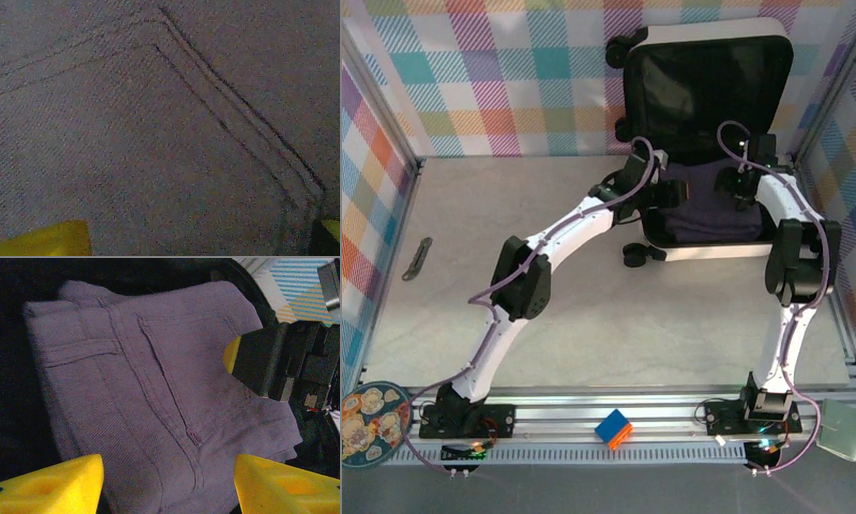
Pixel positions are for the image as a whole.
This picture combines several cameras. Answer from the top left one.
Quick check: fingertips to the purple fabric at (181, 107), along the approach axis, how far?
Answer: 2.5 cm
Vertical offset of the purple fabric at (181, 107) w.r.t. gripper axis, tool frame.
Answer: Up by 2.4 cm
Determine the left-right offset of the purple fabric at (181, 107) from the fingertips.
Answer: Left by 0.6 cm
